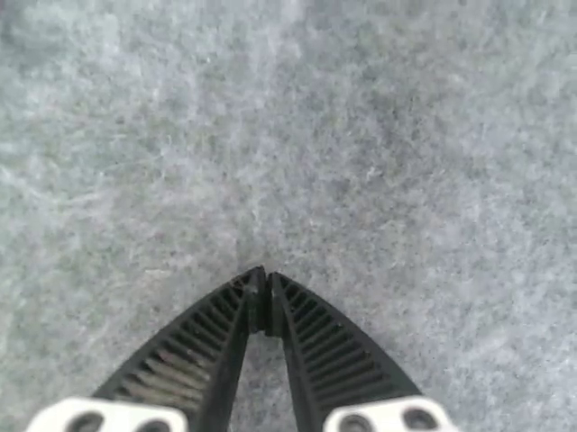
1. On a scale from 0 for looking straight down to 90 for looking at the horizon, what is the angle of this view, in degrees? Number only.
12
